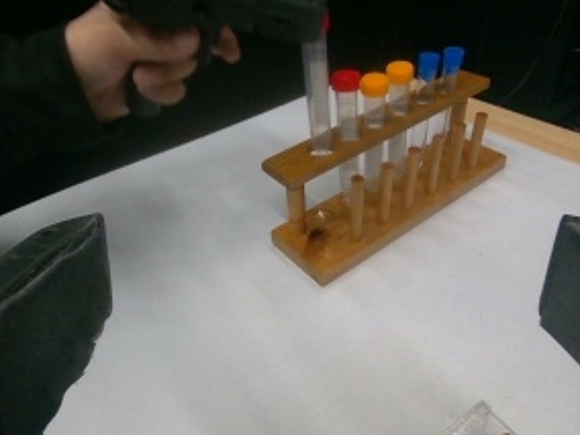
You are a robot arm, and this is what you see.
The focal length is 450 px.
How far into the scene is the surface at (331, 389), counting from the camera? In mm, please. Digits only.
277
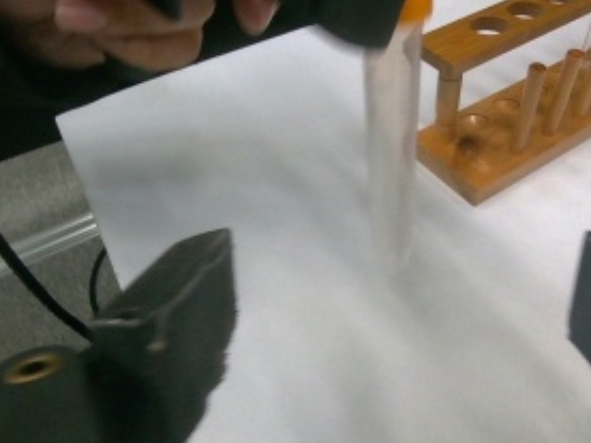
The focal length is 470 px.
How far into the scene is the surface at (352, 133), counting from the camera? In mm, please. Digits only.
348
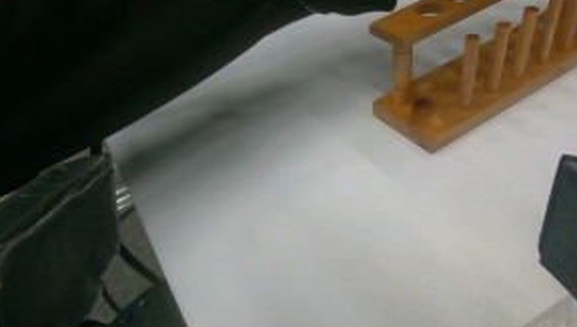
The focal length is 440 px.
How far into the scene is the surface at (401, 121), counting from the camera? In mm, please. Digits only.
338
